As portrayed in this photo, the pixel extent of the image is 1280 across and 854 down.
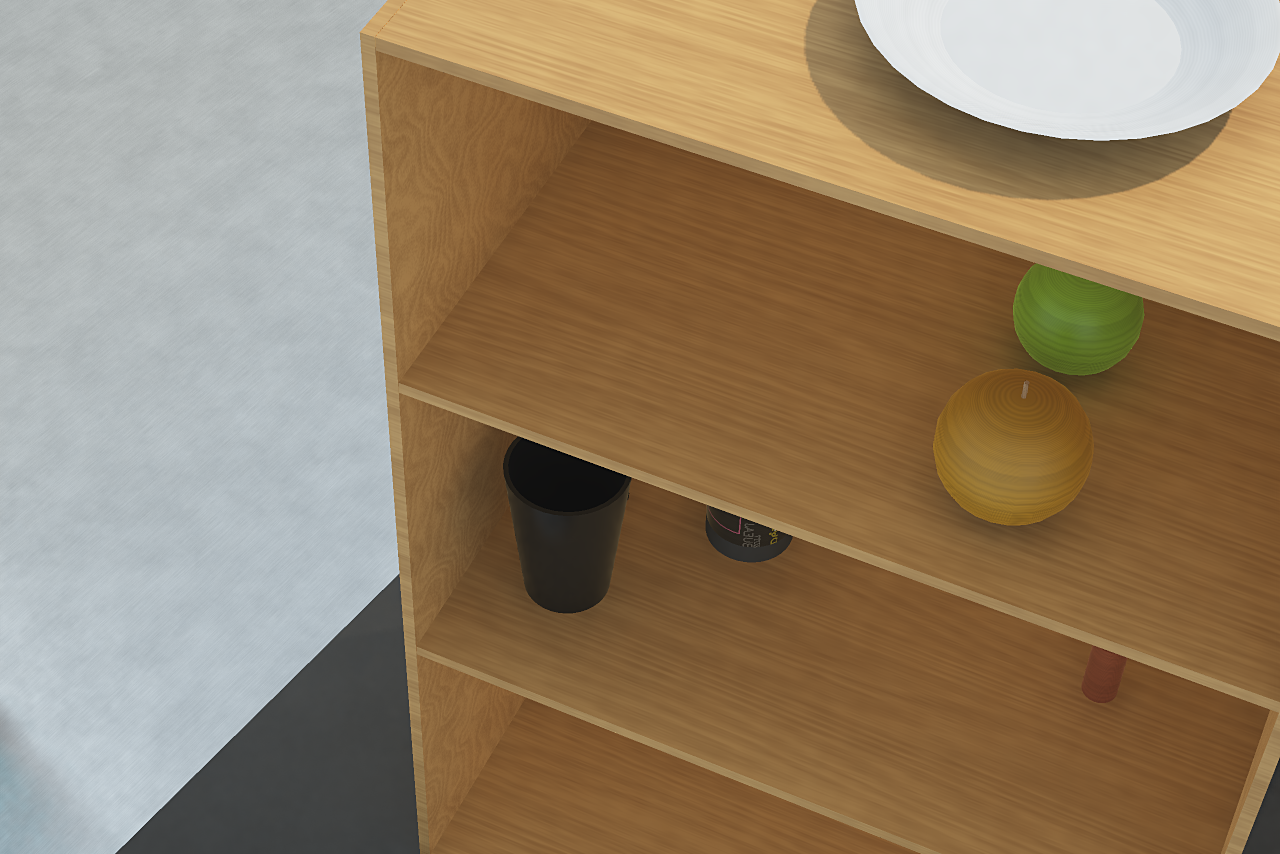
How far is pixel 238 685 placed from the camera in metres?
2.712

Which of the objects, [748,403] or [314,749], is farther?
[314,749]

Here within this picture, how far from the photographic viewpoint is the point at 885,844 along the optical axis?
1.625 m

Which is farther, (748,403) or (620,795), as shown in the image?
(620,795)

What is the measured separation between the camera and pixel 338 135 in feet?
11.015

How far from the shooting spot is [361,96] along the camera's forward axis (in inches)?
134.49

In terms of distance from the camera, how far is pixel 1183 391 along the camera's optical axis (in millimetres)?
1281

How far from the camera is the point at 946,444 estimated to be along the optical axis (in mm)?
1183

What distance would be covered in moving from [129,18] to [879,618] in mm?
2358

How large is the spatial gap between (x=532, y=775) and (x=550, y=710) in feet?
0.185

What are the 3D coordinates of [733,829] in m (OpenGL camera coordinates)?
(0.064, -0.275, -1.630)

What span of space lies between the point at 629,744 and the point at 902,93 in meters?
0.712

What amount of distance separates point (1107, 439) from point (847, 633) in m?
0.261

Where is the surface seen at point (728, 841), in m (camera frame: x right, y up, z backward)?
(0.060, -0.282, -1.623)

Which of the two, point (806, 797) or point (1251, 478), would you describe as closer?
point (1251, 478)

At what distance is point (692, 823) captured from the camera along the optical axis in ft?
5.355

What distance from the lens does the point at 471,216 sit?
1288 millimetres
